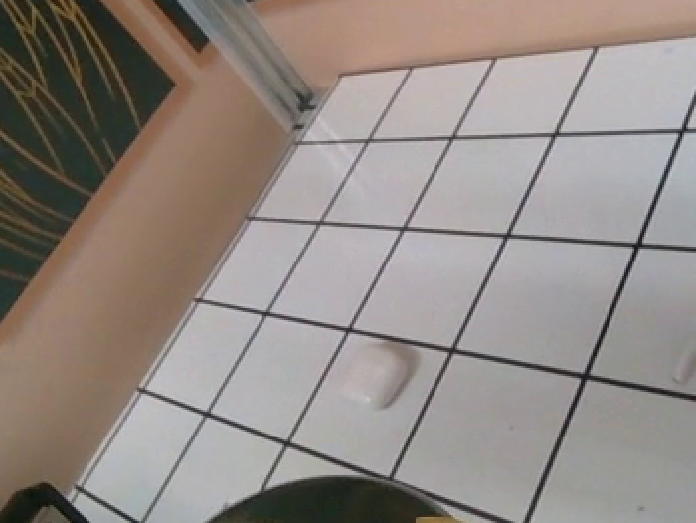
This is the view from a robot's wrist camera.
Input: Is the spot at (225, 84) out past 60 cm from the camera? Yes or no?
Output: yes
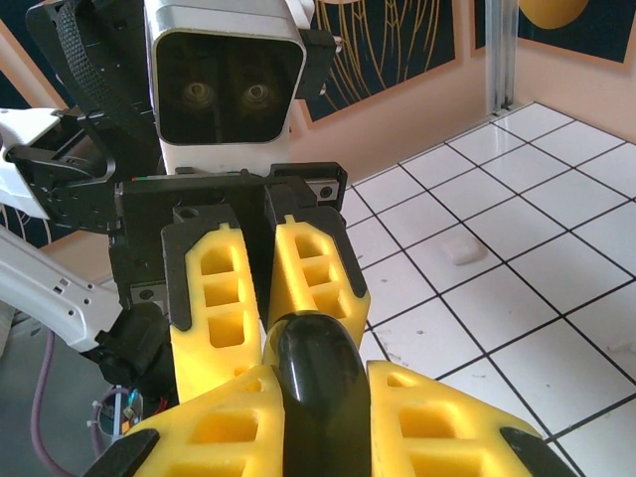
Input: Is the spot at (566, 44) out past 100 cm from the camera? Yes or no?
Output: no
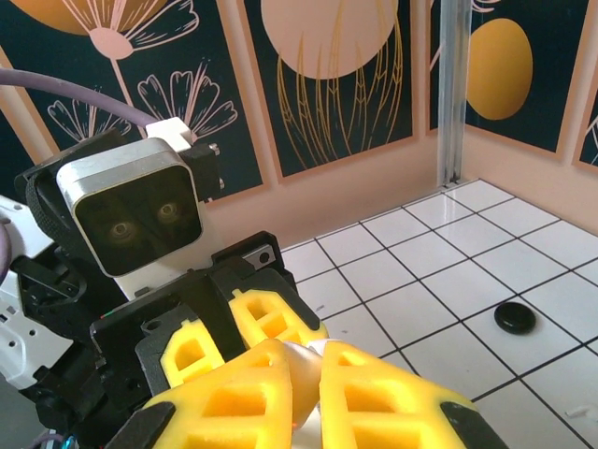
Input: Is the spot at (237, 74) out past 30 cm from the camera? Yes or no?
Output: yes
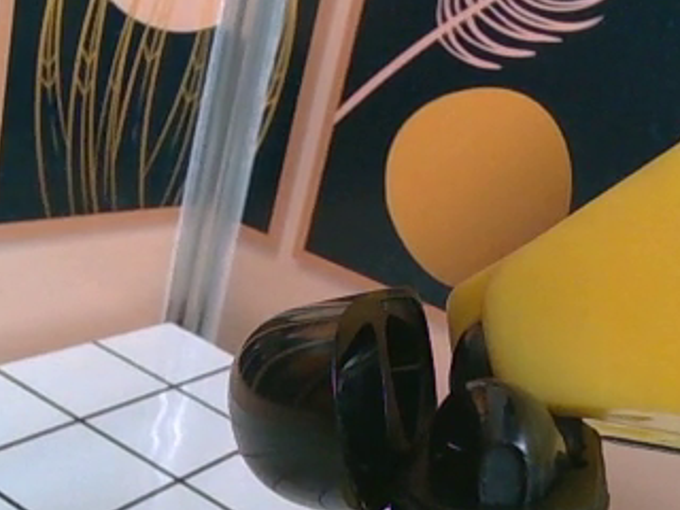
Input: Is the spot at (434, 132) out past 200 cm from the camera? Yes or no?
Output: no
